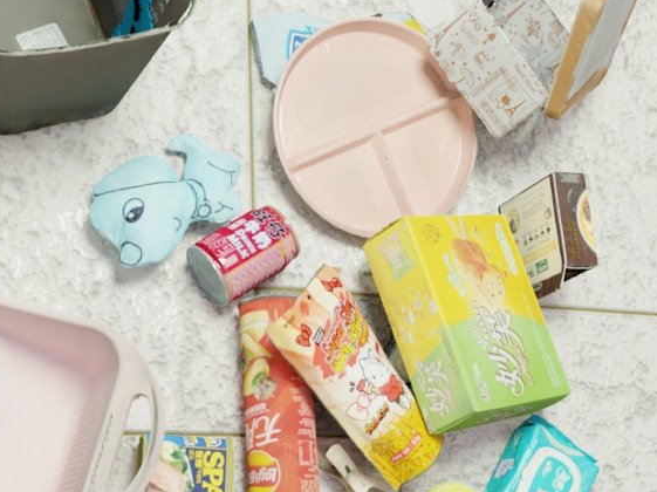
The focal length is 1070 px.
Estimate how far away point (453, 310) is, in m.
1.048
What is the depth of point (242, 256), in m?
1.008
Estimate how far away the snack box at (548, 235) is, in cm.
114.7
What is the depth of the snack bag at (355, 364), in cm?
103.4
